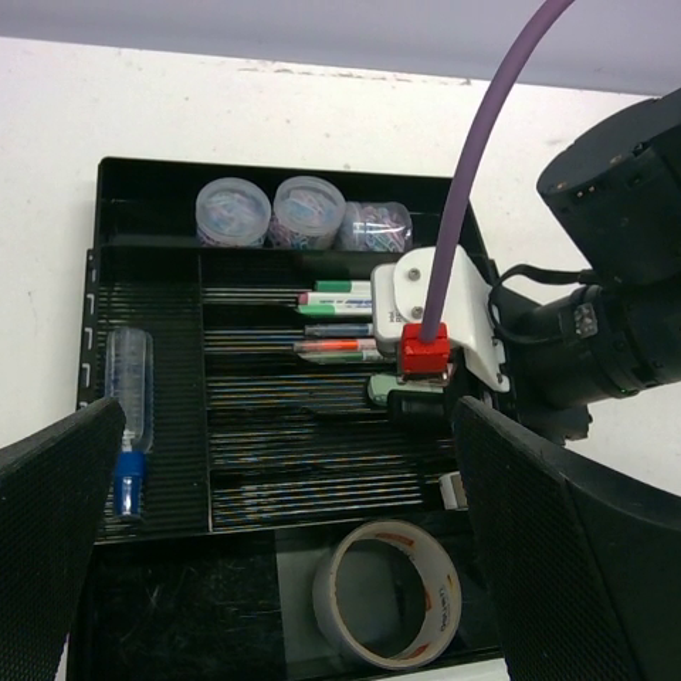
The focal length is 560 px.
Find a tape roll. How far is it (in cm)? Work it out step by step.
Position in the image: (430, 559)
Edge pixels: (339, 648), (441, 547)
Apparent span = √((441 − 339)² + (648 − 547)²) = 144 px
Real span ≈ 8.8 cm
Depth = focal length × real span / apparent span = 560 × 8.8 / 144 = 34.2 cm
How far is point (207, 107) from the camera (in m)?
0.564
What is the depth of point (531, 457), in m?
0.099
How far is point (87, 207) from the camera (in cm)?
47.6
